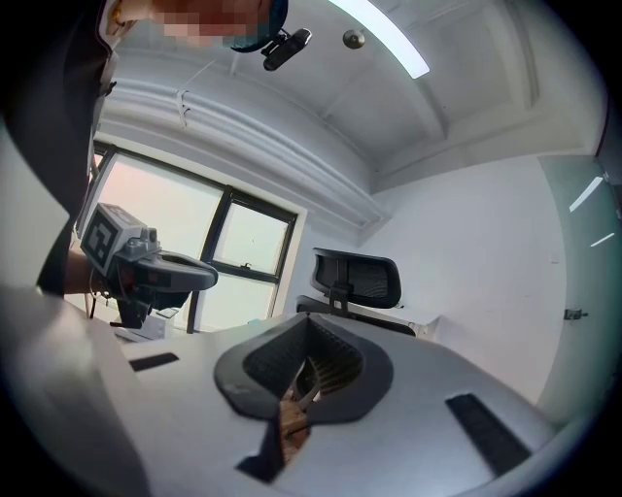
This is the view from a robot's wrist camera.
Operator: From this vantage point, how far off is the spot at pixel <313, 220>? Answer in m. Answer in JSON.
Robot: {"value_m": 1.80}
Operator: Where along the depth axis is the spot at pixel <312, 129>, counting from the camera? Answer in m. Answer in JSON.
Robot: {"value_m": 1.71}
Operator: Tell me the distance from the viewpoint to the spot at pixel <243, 269>. Answer in m. Answer in JSON.
Robot: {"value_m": 1.58}
Operator: What depth does the camera see the spot at pixel <307, 215> at? Answer in m. Answer in JSON.
Robot: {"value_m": 1.73}
Operator: Could you tell me how far apart the spot at pixel <312, 129> and the spot at pixel <313, 220> really are? Answer in m. Answer in JSON.
Robot: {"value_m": 1.30}
Operator: Depth to the spot at pixel <245, 193>, please. Answer in m. Answer in JSON.
Robot: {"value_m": 1.58}
Operator: In this photo, does the spot at pixel <293, 112> lie less than 3.8 m from the point the shot was taken from? Answer in JSON.
Robot: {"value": true}
Operator: Where along the depth axis is the spot at pixel <286, 232>, counting from the camera? Answer in m. Answer in JSON.
Robot: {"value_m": 1.90}
